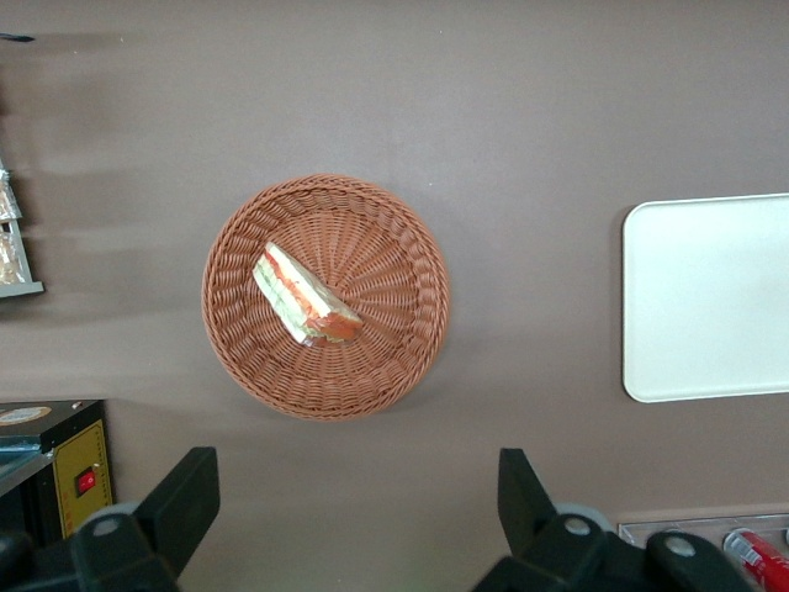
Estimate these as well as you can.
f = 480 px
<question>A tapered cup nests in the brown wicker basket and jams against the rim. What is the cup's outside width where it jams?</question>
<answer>About 27.5 centimeters</answer>
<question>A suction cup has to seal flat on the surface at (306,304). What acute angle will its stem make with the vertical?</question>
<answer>About 43°</answer>
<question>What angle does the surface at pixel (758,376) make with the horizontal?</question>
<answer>About 0°</answer>
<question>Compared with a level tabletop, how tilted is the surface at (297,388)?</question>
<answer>About 51°</answer>
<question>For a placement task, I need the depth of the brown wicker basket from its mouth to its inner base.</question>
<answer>About 4.4 centimeters</answer>
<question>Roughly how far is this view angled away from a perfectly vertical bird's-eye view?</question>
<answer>About 7°</answer>
